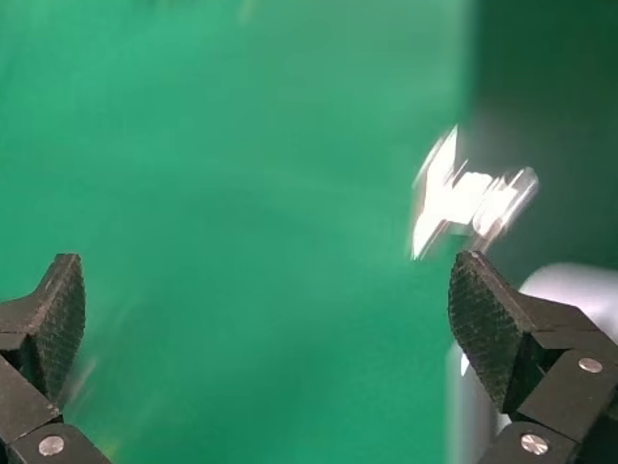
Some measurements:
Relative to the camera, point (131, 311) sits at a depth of 28.7 cm.
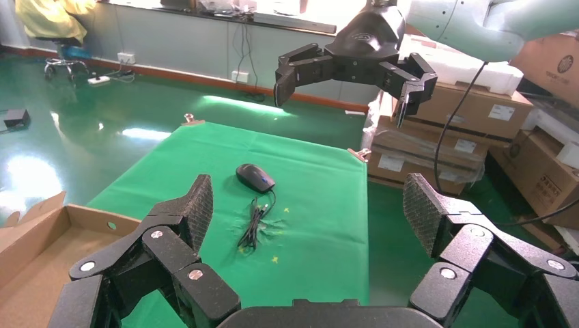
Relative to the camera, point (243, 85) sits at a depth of 321.9 cm.
